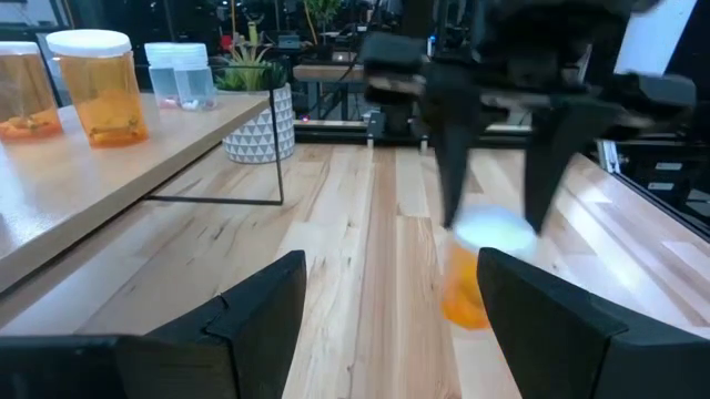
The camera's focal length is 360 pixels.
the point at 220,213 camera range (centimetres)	47.5
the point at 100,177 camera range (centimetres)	20.8
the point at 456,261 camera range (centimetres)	20.2
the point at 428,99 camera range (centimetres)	20.1
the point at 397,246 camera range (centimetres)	40.7
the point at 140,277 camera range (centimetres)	35.5
